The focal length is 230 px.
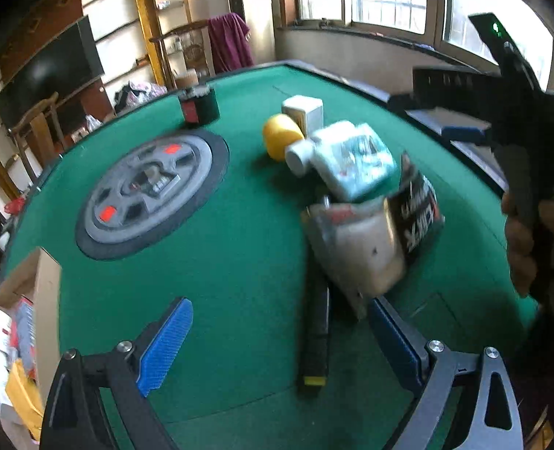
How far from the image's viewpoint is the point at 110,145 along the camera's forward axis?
343 millimetres

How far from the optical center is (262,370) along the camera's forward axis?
112 millimetres

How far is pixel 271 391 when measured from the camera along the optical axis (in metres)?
0.103

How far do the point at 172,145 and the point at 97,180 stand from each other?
0.141m

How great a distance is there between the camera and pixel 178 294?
14.6 cm

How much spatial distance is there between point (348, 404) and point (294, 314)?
6.8 cm

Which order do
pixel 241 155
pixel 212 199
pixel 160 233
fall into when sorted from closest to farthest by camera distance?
pixel 160 233
pixel 212 199
pixel 241 155

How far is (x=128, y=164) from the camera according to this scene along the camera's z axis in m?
0.271

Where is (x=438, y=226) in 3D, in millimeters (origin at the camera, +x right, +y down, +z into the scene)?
(123, -1, 140)

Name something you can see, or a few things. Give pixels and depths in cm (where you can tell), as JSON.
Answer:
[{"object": "black marker", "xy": [316, 339], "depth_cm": 11.2}, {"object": "green desk", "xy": [245, 226], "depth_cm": 18.0}, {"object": "cardboard box", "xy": [44, 281]}, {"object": "yellow roll", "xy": [281, 139], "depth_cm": 20.5}, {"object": "small white box", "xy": [305, 110], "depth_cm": 20.9}, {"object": "black snack packet", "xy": [418, 215], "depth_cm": 12.5}]

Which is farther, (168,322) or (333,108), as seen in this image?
(333,108)

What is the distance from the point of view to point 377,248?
0.116m

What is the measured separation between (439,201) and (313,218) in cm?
15.3

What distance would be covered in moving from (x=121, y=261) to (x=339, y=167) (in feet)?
0.672

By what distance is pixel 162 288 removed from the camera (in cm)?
14.9

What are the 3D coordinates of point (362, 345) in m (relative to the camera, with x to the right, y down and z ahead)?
(0.052, 0.073, 0.116)

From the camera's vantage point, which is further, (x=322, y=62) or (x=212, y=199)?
(x=322, y=62)

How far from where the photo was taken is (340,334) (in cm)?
12.2
